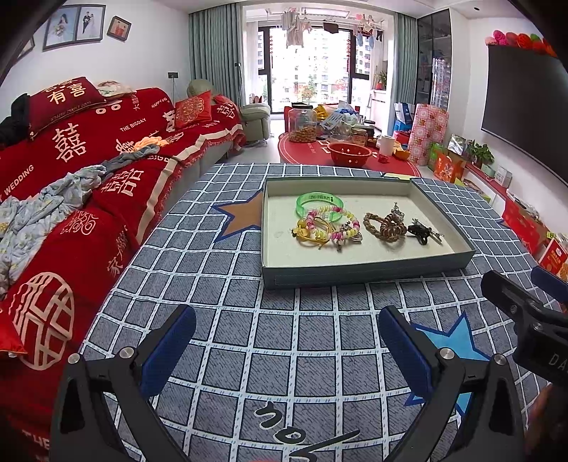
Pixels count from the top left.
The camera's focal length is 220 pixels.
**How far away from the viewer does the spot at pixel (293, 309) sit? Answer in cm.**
It's 21.0 cm away.

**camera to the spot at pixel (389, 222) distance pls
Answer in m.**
Estimated at 0.288 m.

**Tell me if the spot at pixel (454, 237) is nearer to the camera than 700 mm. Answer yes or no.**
Yes

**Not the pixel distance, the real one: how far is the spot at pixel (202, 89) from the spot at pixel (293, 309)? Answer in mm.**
Around 2731 mm, point to point.

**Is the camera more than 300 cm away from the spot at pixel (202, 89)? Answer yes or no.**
No

